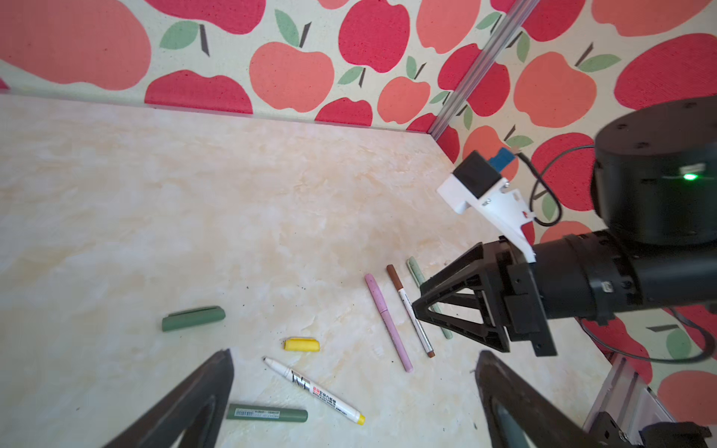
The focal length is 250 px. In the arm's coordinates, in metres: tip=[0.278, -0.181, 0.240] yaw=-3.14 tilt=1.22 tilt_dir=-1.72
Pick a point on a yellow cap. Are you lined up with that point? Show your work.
Yellow cap: pixel (295, 344)
Going straight down, the gripper lands at: (265, 421)
Error right in the picture ≈ 0.020 m
Error up in the picture ≈ 0.069 m
Picture right, in the arm's axes = (cos(yaw), sin(yaw)) = (cos(-3.14), sin(-3.14)) = (-1.000, -0.002)
Picture up, in the arm's axes = (-sin(yaw), cos(yaw)) = (0.002, -1.000)
Move = error right · picture right + error up · picture up = 0.020 · (-1.000, -0.002) + 0.069 · (0.002, -1.000) = (-0.020, -0.069) m
Goal = tip + move = (0.278, -0.181) + (-0.020, -0.069) = (0.258, -0.250) m
Length of the move = √((-0.020)² + (-0.069)²) = 0.072 m
Lined up (within 0.02 m)? 0.072 ≥ 0.02, so no
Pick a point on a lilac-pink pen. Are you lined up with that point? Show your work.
Lilac-pink pen: pixel (374, 290)
Going straight down, the gripper lands at: (265, 421)
Error right in the picture ≈ 0.130 m
Error up in the picture ≈ 0.154 m
Picture right, in the arm's axes = (cos(yaw), sin(yaw)) = (cos(-3.14), sin(-3.14)) = (-1.000, -0.002)
Picture up, in the arm's axes = (-sin(yaw), cos(yaw)) = (0.002, -1.000)
Move = error right · picture right + error up · picture up = 0.130 · (-1.000, -0.002) + 0.154 · (0.002, -1.000) = (-0.130, -0.154) m
Goal = tip + move = (0.278, -0.181) + (-0.130, -0.154) = (0.148, -0.335) m
Length of the move = √((-0.130)² + (-0.154)²) = 0.202 m
Lined up (within 0.02 m)? 0.202 ≥ 0.02, so no
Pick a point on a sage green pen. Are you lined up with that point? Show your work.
Sage green pen: pixel (416, 274)
Going straight down, the gripper lands at: (265, 421)
Error right in the picture ≈ 0.219 m
Error up in the picture ≈ 0.200 m
Picture right, in the arm's axes = (cos(yaw), sin(yaw)) = (cos(-3.14), sin(-3.14)) = (-1.000, -0.002)
Picture up, in the arm's axes = (-sin(yaw), cos(yaw)) = (0.002, -1.000)
Move = error right · picture right + error up · picture up = 0.219 · (-1.000, -0.002) + 0.200 · (0.002, -1.000) = (-0.219, -0.200) m
Goal = tip + move = (0.278, -0.181) + (-0.219, -0.200) = (0.059, -0.381) m
Length of the move = √((-0.219)² + (-0.200)²) = 0.297 m
Lined up (within 0.02 m)? 0.297 ≥ 0.02, so no
